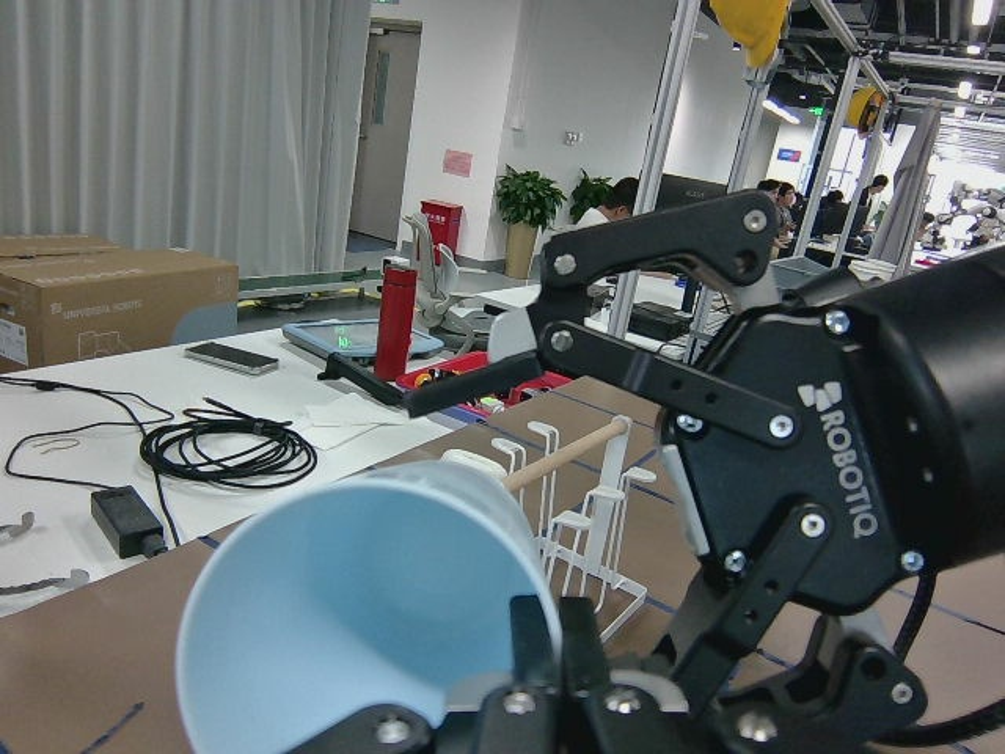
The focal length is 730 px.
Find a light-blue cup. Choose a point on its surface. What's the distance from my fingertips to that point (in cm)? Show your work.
Where the fingertips would meet: at (562, 641), depth ≈ 16.0 cm
Light-blue cup: at (361, 596), depth ≈ 20.2 cm
Forward = object depth − fingertip depth = 20.2 − 16.0 = 4.2 cm
Right of the fingertips ≈ -5.3 cm
Down from the fingertips ≈ 0.3 cm
Distance = √(forward² + right² + down²) = √(4.2² + (-5.3)² + 0.3²) = 6.8 cm
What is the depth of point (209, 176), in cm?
388.4
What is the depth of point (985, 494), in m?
0.161
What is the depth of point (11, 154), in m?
3.075
